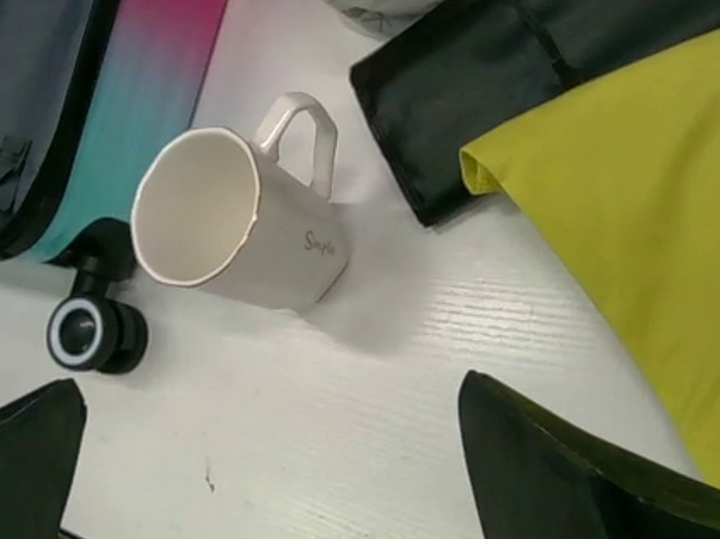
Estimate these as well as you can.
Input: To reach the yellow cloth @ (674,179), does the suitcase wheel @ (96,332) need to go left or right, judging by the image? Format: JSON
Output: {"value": "right"}
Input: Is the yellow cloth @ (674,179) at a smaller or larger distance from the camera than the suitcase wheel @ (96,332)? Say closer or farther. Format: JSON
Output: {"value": "closer"}
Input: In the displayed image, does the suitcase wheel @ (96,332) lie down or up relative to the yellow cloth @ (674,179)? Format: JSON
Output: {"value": "down"}
